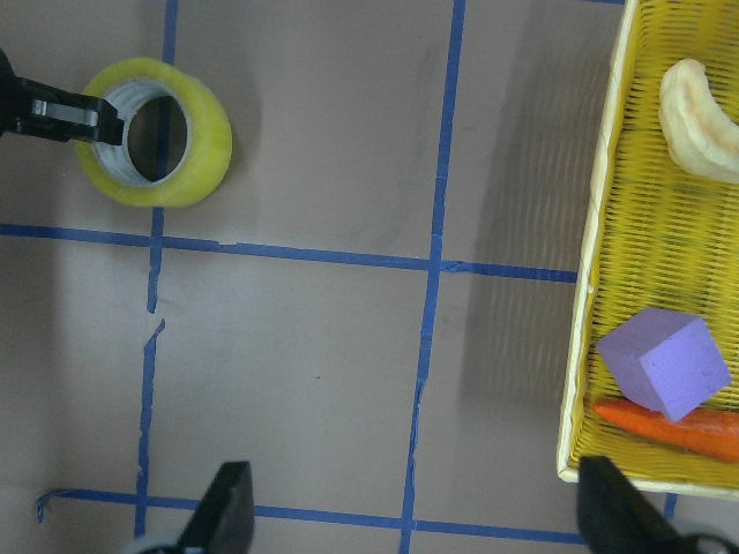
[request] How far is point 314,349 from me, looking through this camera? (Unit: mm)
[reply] 479 mm or so.
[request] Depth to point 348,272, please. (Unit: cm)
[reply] Somewhere near 47.2 cm.
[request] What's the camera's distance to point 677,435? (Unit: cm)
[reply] 44.4 cm or so.
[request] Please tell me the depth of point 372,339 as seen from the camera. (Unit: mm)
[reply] Around 477 mm.
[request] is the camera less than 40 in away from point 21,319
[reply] Yes.
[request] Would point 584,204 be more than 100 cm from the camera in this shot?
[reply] No.
